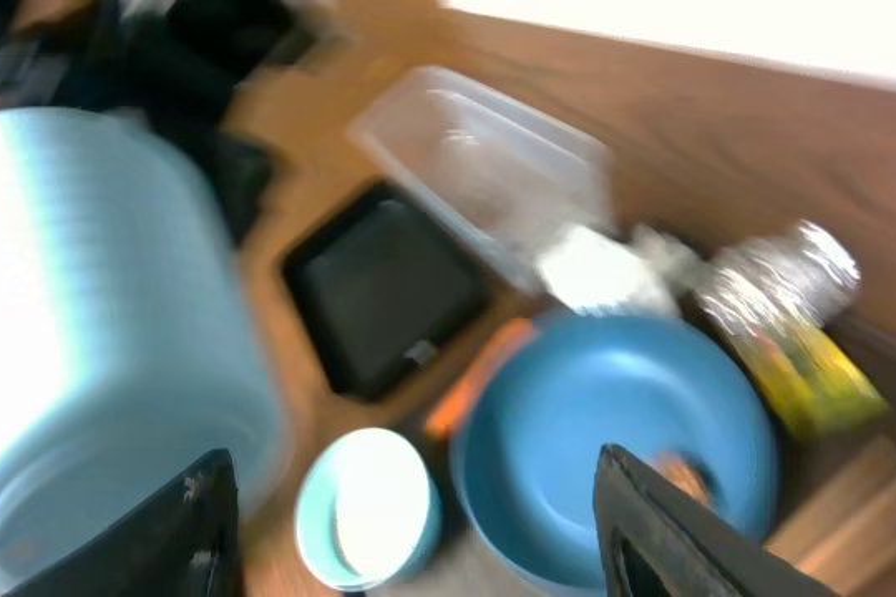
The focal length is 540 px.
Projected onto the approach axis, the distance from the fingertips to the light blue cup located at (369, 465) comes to 28.8 cm.
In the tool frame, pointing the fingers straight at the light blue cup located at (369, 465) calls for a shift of 4.7 cm to the left and 25.3 cm down.
